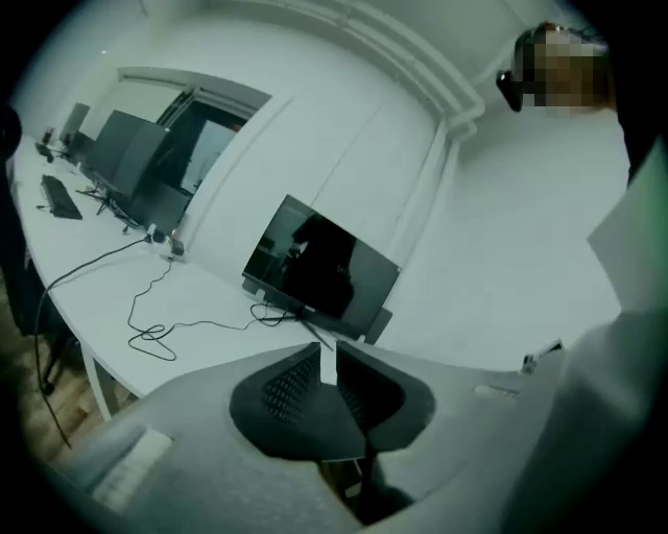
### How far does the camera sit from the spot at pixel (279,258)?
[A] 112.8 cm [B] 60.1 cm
[B]

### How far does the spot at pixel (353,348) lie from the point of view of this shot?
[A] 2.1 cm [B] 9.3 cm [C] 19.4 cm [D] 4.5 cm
[B]

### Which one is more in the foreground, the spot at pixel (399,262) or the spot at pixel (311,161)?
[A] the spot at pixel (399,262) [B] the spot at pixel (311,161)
[B]

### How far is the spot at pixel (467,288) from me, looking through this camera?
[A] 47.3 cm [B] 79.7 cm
[B]

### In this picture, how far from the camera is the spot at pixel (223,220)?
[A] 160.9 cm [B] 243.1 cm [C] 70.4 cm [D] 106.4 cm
[C]

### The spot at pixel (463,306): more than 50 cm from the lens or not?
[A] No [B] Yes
[B]

